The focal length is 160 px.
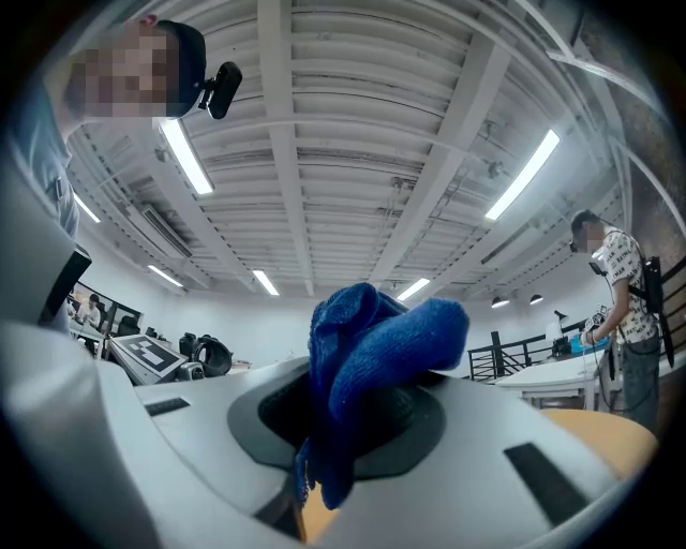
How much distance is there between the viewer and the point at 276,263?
3.425m

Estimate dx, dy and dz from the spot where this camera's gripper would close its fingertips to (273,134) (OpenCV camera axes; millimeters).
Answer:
(-573, -1236, 962)

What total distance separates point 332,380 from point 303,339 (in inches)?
157.96

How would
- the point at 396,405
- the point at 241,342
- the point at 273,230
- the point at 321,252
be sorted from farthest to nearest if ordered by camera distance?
the point at 241,342 > the point at 321,252 > the point at 273,230 > the point at 396,405

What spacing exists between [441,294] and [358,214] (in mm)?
3606

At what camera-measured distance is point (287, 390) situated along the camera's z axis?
0.212 feet

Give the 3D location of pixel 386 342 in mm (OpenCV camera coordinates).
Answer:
(21, 33, 72)

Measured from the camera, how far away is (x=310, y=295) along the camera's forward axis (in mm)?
4118

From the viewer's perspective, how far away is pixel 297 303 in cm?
403.5

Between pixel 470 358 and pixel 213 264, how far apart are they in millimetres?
6057

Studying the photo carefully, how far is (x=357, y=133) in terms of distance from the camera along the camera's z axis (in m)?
1.263

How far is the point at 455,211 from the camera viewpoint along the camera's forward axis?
6.703 feet

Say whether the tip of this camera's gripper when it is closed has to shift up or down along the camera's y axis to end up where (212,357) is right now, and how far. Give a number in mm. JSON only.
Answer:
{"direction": "down", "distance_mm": 389}

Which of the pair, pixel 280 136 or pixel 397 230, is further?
pixel 397 230

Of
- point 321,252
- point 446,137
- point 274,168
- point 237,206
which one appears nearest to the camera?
point 446,137

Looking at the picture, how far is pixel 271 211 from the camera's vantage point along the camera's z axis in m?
2.181

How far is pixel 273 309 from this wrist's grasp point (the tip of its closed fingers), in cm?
427.2

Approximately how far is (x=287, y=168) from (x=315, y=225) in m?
1.067

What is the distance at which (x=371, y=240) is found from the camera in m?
2.708

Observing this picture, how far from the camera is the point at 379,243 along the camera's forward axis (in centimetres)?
278.7

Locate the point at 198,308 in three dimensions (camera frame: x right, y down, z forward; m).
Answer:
(-4.046, 0.994, 3.645)

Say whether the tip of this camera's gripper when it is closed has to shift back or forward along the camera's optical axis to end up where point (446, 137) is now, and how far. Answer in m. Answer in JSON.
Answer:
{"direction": "forward", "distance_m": 0.951}

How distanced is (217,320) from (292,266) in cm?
261.0

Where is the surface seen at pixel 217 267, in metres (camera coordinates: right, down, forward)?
(-3.199, -0.145, 3.549)

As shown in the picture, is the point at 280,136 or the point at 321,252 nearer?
the point at 280,136

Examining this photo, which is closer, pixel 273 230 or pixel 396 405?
pixel 396 405

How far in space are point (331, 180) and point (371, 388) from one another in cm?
202.7
